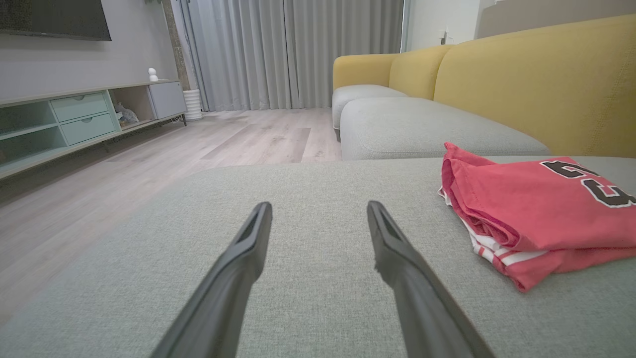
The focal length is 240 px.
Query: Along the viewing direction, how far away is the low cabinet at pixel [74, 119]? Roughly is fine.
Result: I'd say 150 centimetres.
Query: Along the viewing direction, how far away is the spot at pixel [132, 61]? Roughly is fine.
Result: I'd say 235 centimetres.
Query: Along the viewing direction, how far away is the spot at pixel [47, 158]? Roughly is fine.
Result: I'd say 135 centimetres.
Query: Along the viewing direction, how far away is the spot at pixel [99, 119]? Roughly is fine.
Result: I'd say 168 centimetres.
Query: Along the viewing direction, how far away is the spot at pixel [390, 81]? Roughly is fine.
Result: I'd say 255 centimetres.
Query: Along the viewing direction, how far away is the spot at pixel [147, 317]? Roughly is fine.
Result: I'd say 20 centimetres.
